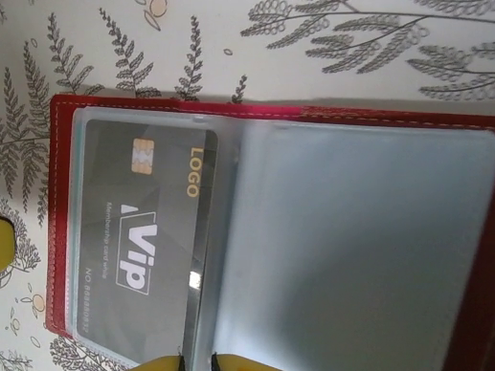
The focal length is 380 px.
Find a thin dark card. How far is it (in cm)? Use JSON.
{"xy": [147, 174], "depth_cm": 12.6}
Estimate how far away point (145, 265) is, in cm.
13.1
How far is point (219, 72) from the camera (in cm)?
12.2
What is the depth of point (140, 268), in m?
0.133
